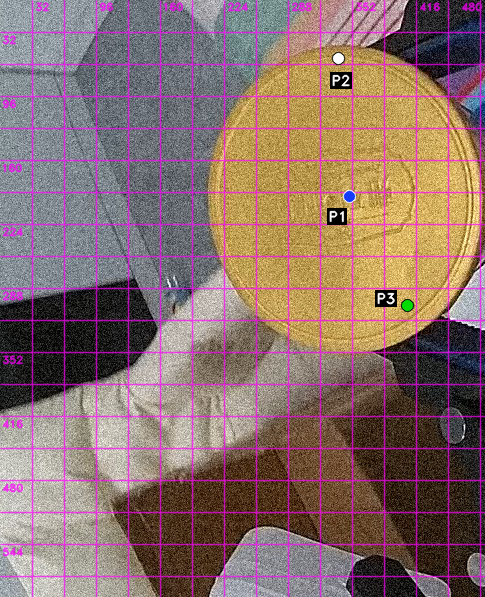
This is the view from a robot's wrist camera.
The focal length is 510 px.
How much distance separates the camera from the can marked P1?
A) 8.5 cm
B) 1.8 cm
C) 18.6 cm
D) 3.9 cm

A

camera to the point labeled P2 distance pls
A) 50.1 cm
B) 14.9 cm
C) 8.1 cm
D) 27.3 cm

C

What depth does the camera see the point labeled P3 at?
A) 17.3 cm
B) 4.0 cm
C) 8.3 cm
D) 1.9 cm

C

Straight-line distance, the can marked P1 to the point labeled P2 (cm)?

2.5 cm.

